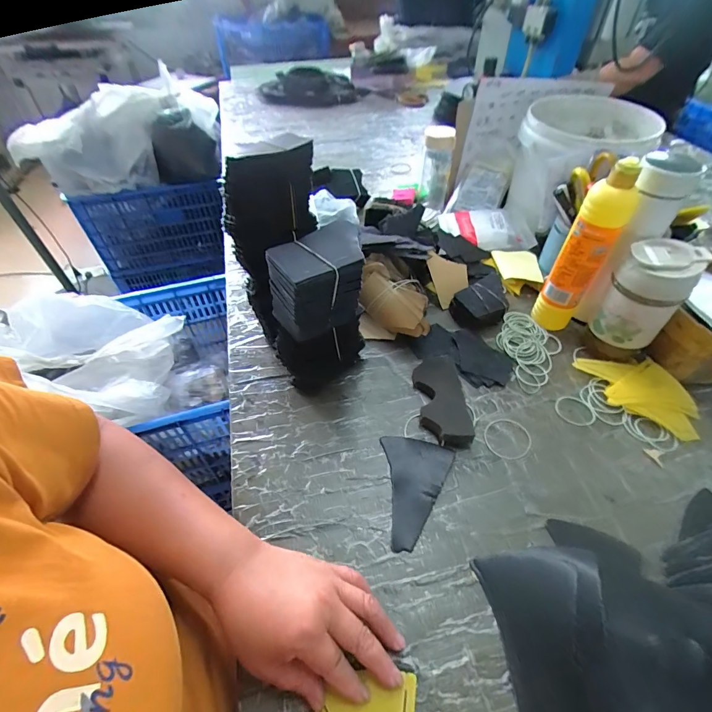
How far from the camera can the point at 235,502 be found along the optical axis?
15.69 inches

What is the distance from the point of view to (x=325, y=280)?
36.2 cm

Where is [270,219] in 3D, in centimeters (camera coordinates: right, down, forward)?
(-11.1, -17.7, 48.6)

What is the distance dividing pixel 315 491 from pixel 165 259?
1.313 meters

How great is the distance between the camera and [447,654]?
316 millimetres

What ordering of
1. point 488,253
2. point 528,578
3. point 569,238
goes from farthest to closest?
point 488,253 > point 569,238 > point 528,578

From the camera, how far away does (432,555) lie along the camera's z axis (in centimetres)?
36.7

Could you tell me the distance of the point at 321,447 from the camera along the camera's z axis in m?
0.444

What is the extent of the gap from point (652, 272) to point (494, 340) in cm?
19.7

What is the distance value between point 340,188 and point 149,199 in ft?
2.663

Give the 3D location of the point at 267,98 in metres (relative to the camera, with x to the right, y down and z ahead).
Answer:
(-0.305, -0.890, 1.300)

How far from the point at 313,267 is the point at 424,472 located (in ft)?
0.830

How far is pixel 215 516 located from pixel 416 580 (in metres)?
0.195

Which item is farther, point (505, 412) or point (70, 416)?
point (505, 412)

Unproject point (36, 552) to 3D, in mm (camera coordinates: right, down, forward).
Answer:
(-171, 105, 202)

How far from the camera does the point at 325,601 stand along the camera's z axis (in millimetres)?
293

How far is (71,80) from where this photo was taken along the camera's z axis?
6.637 ft

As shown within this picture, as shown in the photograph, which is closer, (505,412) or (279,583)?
(279,583)

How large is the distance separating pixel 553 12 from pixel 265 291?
2.231 feet

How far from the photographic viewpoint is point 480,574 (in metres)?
0.357

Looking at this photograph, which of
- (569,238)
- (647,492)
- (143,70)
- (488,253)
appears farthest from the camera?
(143,70)

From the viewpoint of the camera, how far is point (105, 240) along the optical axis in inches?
51.18

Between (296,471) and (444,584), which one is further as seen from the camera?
(296,471)
